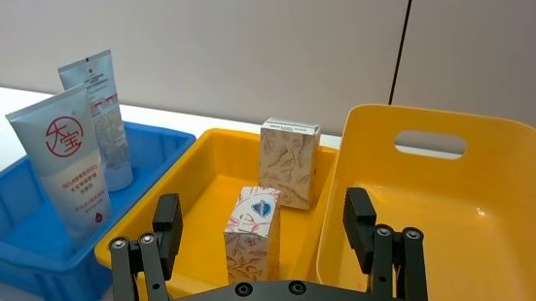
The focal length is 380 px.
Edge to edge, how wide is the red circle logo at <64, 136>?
It's about 3.3 centimetres across.
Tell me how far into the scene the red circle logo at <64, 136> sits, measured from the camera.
It's 33.0 centimetres away.
